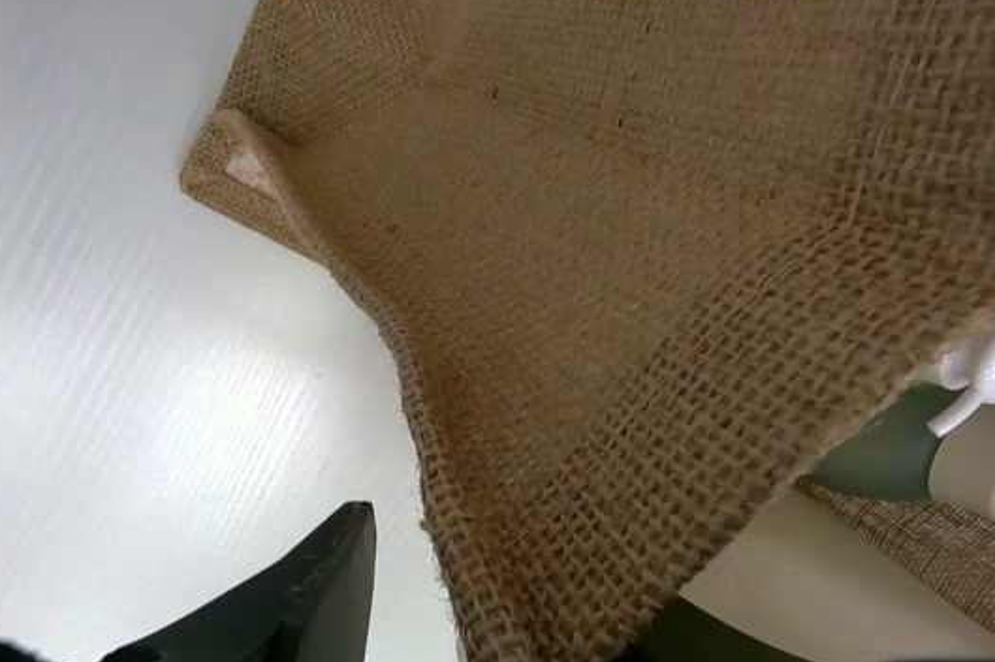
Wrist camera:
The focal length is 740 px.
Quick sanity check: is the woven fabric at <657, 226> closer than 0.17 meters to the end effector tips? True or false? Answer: True
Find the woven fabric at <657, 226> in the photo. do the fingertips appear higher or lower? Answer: Lower
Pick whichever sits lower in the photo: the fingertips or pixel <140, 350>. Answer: The fingertips
